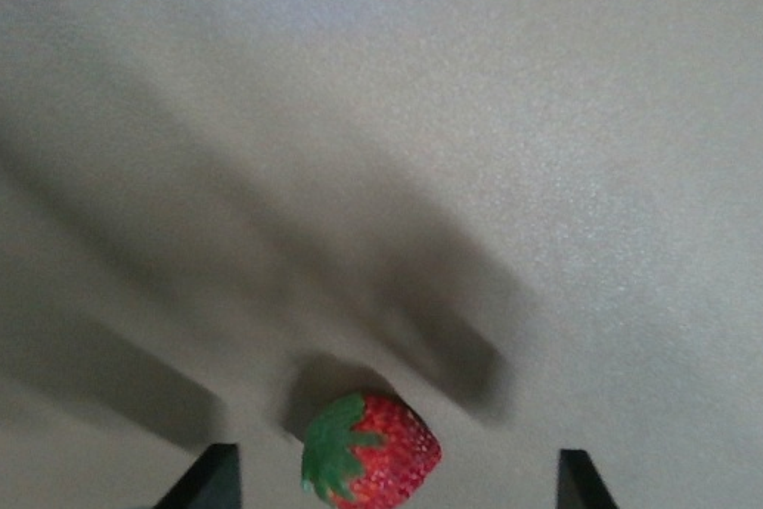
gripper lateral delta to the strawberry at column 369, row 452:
0.6 cm left
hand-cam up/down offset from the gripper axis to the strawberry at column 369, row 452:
1.9 cm up
